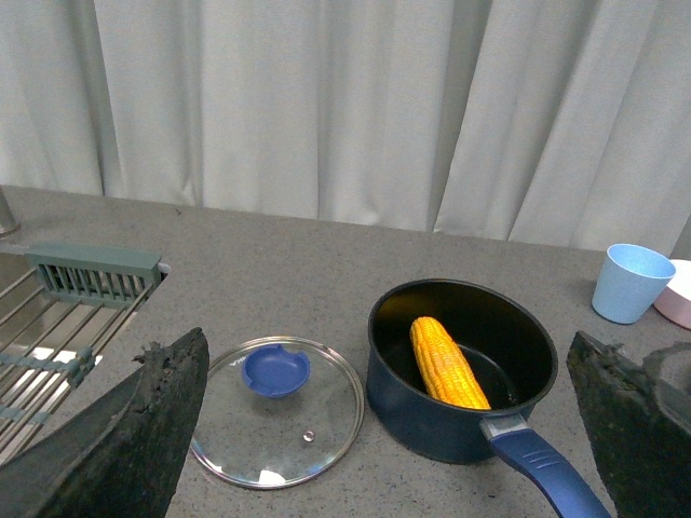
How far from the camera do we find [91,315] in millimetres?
605

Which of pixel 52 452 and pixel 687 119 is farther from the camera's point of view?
pixel 687 119

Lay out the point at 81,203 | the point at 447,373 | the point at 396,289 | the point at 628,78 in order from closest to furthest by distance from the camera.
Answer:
the point at 447,373, the point at 396,289, the point at 628,78, the point at 81,203

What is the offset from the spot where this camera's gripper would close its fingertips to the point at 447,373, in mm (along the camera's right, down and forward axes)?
(83, 79, 287)

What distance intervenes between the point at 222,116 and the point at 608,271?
0.584 metres

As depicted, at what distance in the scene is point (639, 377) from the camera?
8.1 cm

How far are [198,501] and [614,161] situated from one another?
0.689 metres

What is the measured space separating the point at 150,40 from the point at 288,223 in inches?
13.03

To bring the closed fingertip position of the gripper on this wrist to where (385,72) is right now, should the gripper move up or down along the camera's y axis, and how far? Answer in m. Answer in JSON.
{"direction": "up", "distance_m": 0.287}

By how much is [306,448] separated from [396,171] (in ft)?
1.434

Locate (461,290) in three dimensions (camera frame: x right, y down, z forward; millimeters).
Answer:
(123, 26, 455)

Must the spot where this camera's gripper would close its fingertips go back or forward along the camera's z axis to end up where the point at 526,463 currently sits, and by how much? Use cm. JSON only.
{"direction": "forward", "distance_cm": 18.2}

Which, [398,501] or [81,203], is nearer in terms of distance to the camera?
[398,501]

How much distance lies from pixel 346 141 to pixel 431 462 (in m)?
0.471

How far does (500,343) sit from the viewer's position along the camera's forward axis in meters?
0.454

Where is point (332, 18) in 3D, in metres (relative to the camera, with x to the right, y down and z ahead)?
(-0.017, -0.333, 0.576)

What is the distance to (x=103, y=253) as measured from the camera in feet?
2.033

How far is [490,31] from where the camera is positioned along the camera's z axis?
1.753ft

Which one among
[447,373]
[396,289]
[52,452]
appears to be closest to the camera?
[52,452]

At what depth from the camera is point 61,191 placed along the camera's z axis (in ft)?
2.564

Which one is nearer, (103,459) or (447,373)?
(103,459)

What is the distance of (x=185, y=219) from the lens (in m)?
0.717

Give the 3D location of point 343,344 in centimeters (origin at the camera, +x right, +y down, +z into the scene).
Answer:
(-0.1, 9.0, 49.3)

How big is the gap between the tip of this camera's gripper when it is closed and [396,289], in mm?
337

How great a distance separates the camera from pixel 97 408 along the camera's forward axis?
71 millimetres

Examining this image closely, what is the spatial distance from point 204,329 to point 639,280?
0.517 metres

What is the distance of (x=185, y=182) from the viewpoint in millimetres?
751
